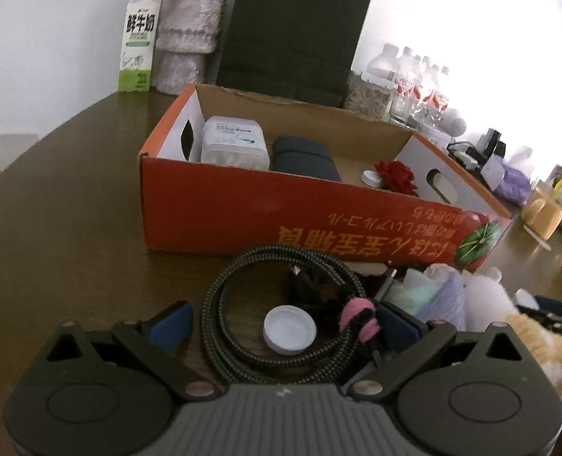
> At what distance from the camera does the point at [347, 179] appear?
35.5 centimetres
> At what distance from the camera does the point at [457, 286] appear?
14.2 centimetres
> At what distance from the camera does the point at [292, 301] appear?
17.7 centimetres
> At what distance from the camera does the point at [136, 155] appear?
29.4 centimetres
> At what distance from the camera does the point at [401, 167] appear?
34.1 centimetres
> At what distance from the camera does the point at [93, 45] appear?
49.4 centimetres
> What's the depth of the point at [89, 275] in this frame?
15.9 centimetres
